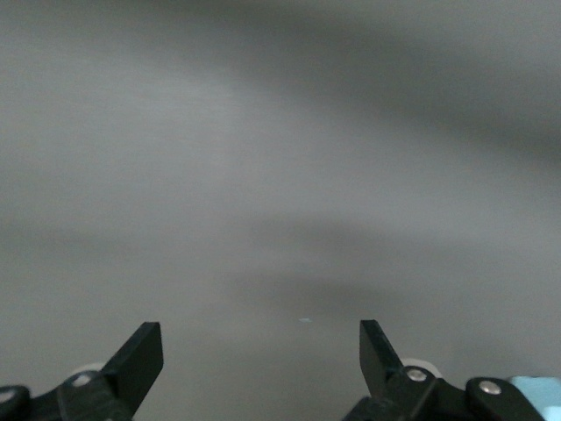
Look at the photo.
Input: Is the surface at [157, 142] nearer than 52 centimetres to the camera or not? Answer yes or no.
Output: yes
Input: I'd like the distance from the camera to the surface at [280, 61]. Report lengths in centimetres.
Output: Around 38.9 centimetres.
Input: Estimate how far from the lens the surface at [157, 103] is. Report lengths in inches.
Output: Somewhere near 15.4 inches.
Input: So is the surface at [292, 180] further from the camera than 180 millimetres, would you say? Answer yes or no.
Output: yes
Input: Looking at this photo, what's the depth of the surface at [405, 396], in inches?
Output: Maybe 3.7 inches.
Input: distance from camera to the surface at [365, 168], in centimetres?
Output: 41.4 centimetres, roughly.
